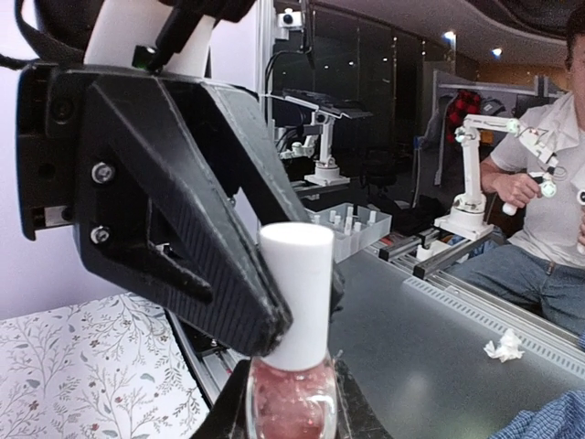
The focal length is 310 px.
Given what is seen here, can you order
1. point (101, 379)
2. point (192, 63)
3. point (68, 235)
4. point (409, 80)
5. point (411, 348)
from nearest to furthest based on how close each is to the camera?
point (192, 63) → point (101, 379) → point (411, 348) → point (68, 235) → point (409, 80)

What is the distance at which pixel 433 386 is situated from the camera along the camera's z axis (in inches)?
14.44

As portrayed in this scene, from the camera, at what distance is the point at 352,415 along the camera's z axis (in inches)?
2.38

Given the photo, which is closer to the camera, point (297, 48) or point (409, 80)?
point (297, 48)

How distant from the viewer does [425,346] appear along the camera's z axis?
0.449m

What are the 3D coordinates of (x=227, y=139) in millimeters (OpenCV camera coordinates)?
(-18, -22, 90)

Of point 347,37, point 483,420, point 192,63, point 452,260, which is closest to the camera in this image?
point 192,63

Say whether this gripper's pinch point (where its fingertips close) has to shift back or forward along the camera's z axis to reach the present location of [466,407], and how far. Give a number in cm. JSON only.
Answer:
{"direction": "forward", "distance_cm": 22.6}

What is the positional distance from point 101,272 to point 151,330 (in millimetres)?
474

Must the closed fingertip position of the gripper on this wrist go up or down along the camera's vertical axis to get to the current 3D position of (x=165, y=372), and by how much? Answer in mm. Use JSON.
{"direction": "down", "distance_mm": 182}

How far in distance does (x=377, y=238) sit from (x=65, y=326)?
0.788 m

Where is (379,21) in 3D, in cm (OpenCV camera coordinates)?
(121.0, -259.1, 350.4)

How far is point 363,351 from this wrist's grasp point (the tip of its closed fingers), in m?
0.407

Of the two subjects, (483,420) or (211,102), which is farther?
(483,420)

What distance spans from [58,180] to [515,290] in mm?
952

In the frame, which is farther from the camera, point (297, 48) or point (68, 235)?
point (297, 48)

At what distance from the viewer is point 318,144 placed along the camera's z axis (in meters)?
1.359

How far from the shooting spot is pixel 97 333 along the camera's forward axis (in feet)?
1.505

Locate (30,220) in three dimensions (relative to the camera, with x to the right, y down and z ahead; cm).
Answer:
(-9.0, 0.2, 8.3)

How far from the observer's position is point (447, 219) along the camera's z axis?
86.4 centimetres

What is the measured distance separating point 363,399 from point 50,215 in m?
0.115

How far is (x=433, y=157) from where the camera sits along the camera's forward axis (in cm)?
142.5

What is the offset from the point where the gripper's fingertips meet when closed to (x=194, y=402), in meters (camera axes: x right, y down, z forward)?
(-0.127, 0.198, 0.258)

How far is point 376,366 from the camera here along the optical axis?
417mm

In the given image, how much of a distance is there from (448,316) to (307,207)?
2.575 feet

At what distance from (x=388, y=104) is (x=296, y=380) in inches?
169.74

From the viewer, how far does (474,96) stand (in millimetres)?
1235
